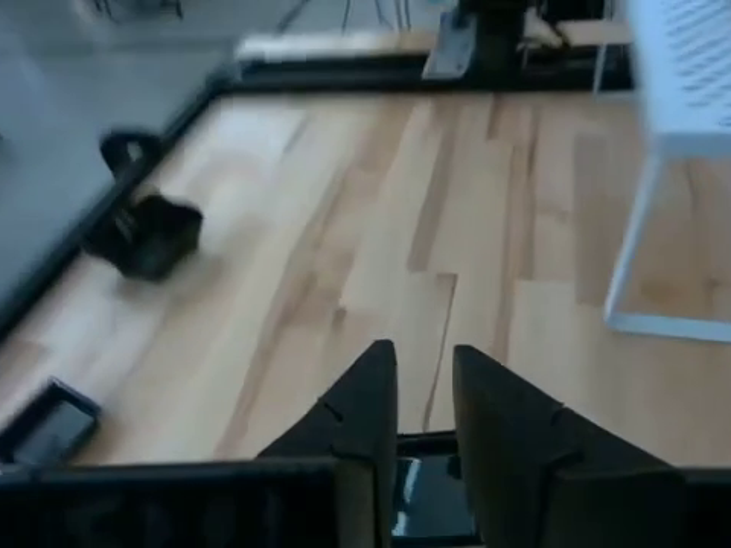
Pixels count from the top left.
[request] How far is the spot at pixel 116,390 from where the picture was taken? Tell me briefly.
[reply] Estimated at 36.9cm.
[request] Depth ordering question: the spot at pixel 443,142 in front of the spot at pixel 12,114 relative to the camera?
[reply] Yes
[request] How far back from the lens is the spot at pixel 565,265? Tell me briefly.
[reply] 37.3cm.
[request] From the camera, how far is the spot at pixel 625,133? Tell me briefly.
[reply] 46.8cm, roughly.
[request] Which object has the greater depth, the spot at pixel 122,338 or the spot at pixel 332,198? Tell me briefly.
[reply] The spot at pixel 332,198.
